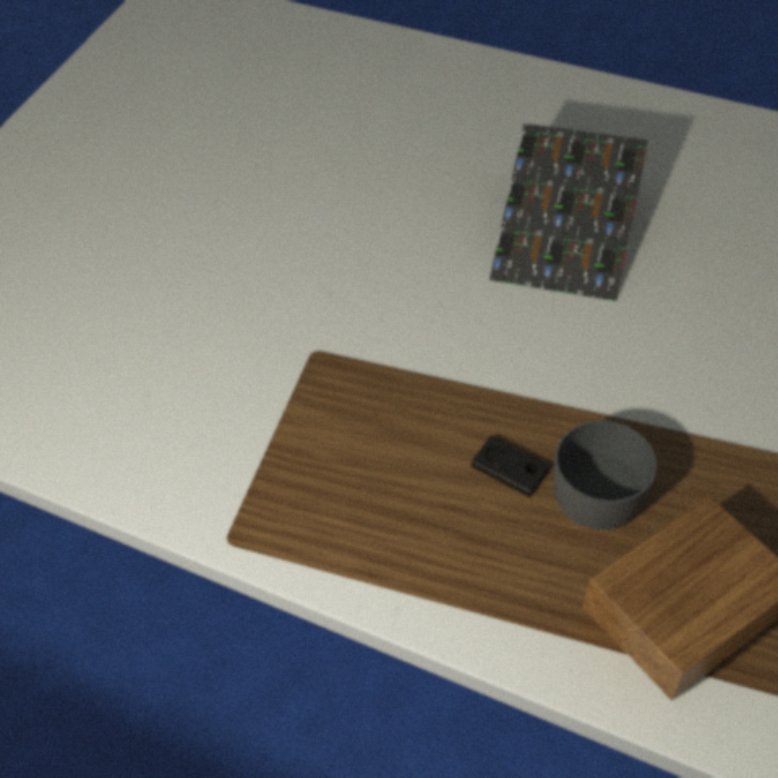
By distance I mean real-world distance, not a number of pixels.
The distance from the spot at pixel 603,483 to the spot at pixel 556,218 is 30.9 cm.
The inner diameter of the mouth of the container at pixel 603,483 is 8.0 cm.
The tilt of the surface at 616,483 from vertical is 90°.
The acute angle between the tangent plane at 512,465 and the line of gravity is 89°.
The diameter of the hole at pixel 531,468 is 1.2 cm.
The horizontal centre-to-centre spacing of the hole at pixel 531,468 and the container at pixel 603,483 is 6.0 cm.
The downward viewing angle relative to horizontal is 52°.
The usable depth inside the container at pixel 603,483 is 4.5 cm.
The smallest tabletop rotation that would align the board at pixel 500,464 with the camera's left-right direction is 34°.
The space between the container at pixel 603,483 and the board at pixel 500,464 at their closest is 0.7 cm.
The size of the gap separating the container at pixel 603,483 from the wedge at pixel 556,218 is 19.0 cm.
